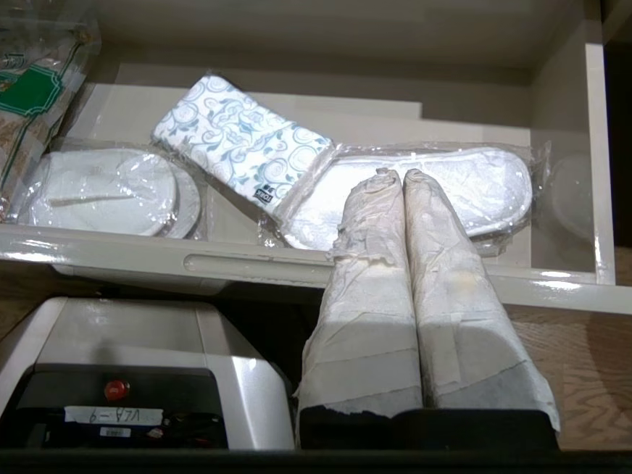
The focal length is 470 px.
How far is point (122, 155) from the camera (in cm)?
50.9
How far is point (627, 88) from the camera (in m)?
1.00
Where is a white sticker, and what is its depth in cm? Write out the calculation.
Position in the image: (82, 414)
Edges: (65, 414), (161, 417)
Apparent size = √((161 − 65)² + (417 − 414)²) = 96 px
Real size ≈ 12.7 cm
Distance from the camera = focal length × real size / apparent size = 470 × 12.7 / 96 = 62.2 cm
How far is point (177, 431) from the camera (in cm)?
60.2
